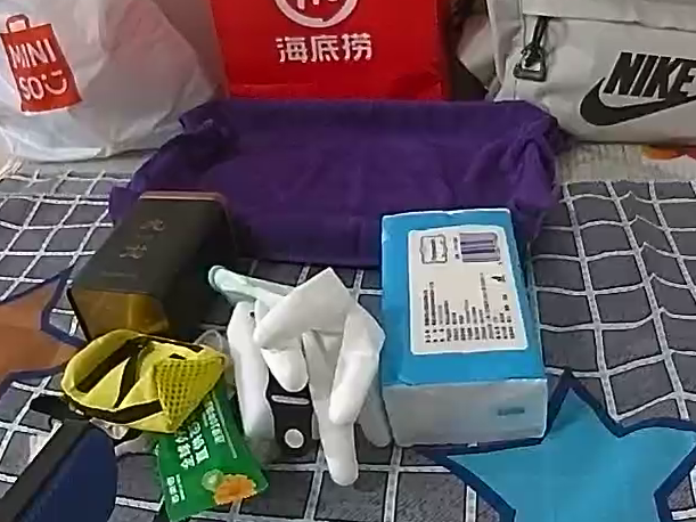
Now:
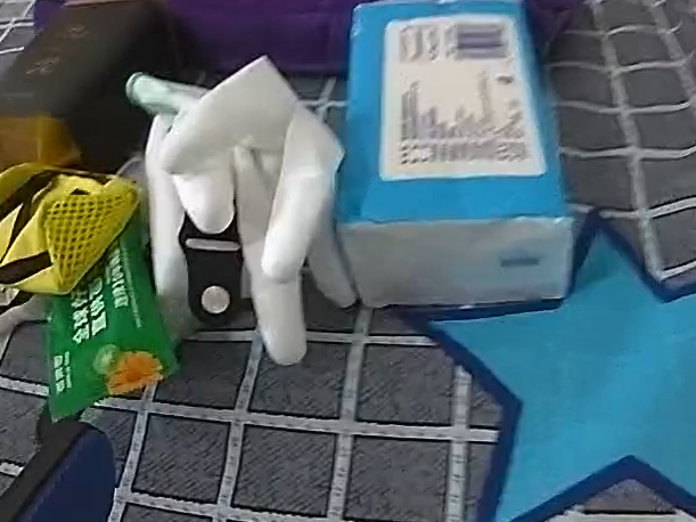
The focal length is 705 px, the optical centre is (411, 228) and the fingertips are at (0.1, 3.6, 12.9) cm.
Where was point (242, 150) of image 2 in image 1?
[309, 332]
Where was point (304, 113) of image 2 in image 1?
[358, 308]
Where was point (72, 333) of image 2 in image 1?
[179, 461]
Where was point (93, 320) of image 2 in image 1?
[196, 453]
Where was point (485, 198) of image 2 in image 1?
[485, 367]
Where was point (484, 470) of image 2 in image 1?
out of view
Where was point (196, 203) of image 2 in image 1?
[282, 371]
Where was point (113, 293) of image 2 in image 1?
[212, 433]
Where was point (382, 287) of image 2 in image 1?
[411, 432]
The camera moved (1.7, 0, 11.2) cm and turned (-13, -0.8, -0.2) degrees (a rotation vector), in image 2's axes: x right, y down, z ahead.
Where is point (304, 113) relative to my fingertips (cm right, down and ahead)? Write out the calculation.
Match in image 1: (358, 308)
Lens distortion: small
Without the rotation = (358, 308) rotated by (13, 0.8, 0.2) degrees = (368, 147)
Shift in x = 368 - 304 = 64 px
Pixels from centre = 368 - 411 = -43 px
Depth = (focal length * move right - pixels from centre * move ahead) / shift = (705 * 1.7 - (-43) * 11.2) / 64 = (1198.5 - (-481.6)) / 64 = 1680.1 / 64 = 26.3 cm
Right of the camera = (x - centre x) * depth / focal length = (304 - 411) * 26.3 / 705 = -4.0 cm
Down from the camera = (y - centre y) * depth / focal length = (113 - 228) * 26.3 / 705 = -4.3 cm
Offset = (right, down, depth) - fingertips = (-4.0, -4.3, 26.3) - (0.1, 3.6, 12.9) = (-4.1, -7.9, 13.4) cm
Would the fingertips close on that exact spot? no
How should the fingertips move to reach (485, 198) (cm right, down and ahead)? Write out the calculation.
Match in image 1: (485, 367)
Lens distortion: small
Without the rotation = (485, 367) rotated by (13, 0.8, 0.2) degrees = (493, 206)
Shift in x = 493 - 485 = 8 px, too small to triangulate
Depth by eye ≈ 26.3 cm
Right of the camera = (x - centre x) * depth / focal length = (485 - 411) * 26.3 / 705 = 2.8 cm
Down from the camera = (y - centre y) * depth / focal length = (198 - 228) * 26.3 / 705 = -1.1 cm
Offset = (right, down, depth) - fingertips = (2.8, -1.1, 26.3) - (0.1, 3.6, 12.9) = (2.7, -4.7, 13.4) cm
Would the fingertips close on that exact spot? no
